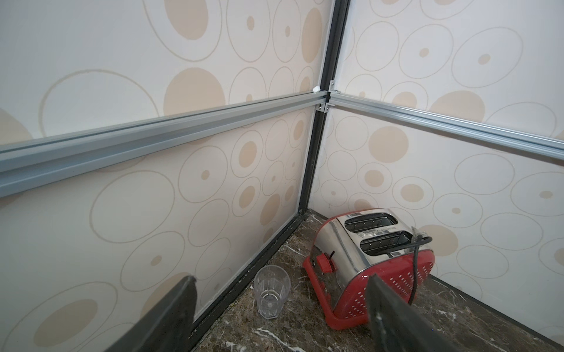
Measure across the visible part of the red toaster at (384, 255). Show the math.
Physical size ≈ 28.6 cm
Opposite edges: (312, 285), (429, 237)
Size in pixels = √((429 - 312)² + (285 - 237)²) = 126 px
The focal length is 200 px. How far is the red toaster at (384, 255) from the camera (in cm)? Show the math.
Distance = focal length × physical size / size in pixels = 200 × 28.6 / 126 = 45.4 cm
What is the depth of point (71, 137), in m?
0.19
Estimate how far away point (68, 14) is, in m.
0.17
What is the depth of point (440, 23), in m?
0.44
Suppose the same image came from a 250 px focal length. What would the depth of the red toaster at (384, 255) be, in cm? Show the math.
Distance = focal length × physical size / size in pixels = 250 × 28.6 / 126 = 56.7 cm
